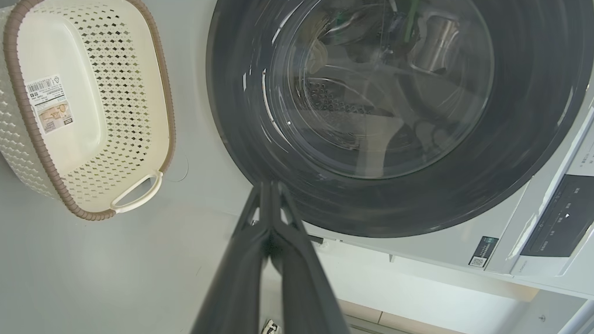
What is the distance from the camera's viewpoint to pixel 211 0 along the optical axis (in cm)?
39.2

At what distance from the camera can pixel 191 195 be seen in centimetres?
56.3

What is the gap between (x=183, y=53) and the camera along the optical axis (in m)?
0.434

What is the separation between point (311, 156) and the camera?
0.511 metres

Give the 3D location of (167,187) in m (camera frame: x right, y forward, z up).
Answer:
(-0.267, 0.565, -0.044)

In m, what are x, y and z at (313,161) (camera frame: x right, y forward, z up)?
(0.029, 0.511, 0.009)

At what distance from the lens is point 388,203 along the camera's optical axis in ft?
1.575

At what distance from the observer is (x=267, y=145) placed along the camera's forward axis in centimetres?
50.2

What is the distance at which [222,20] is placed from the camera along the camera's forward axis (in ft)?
1.243

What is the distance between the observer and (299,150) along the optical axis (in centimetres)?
51.0

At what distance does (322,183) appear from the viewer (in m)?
0.495
